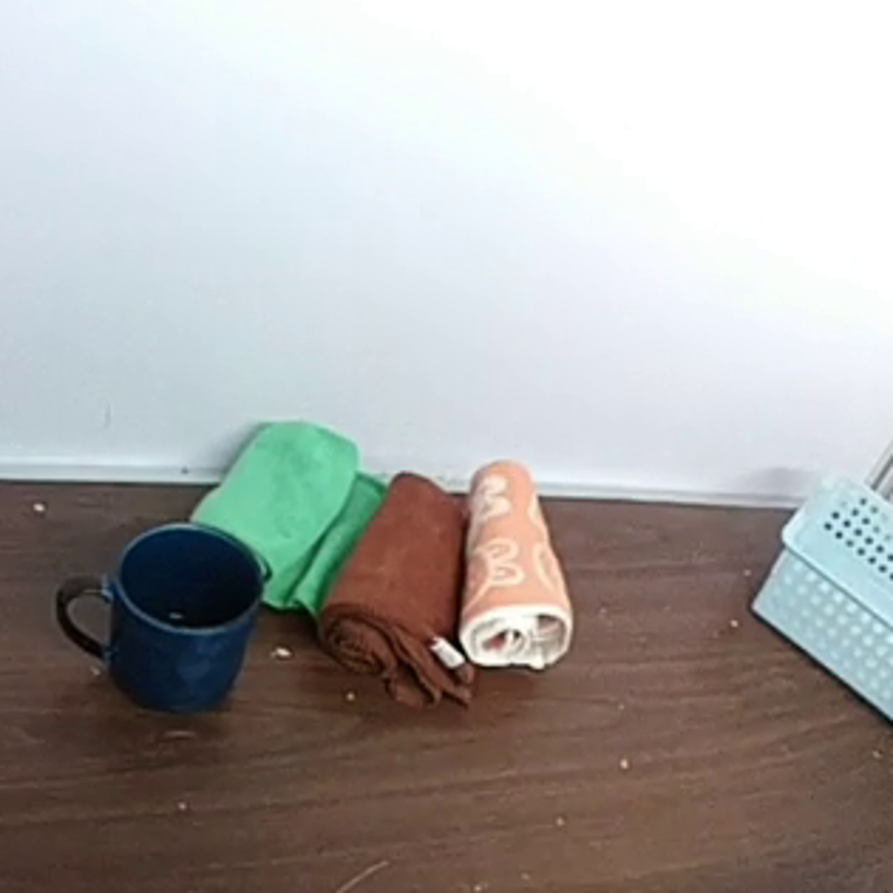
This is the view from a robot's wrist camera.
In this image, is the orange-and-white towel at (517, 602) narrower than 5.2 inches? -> Yes.
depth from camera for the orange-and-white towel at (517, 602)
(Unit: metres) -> The orange-and-white towel at (517, 602) sits about 0.618 metres away.
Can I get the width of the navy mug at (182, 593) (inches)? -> The navy mug at (182, 593): about 4.5 inches.
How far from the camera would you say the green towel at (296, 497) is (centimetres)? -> I'd estimate 68.2 centimetres.
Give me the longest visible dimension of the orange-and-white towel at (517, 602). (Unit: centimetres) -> Roughly 14.7 centimetres at its longest.
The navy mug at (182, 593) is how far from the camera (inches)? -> Depth: 23.8 inches.
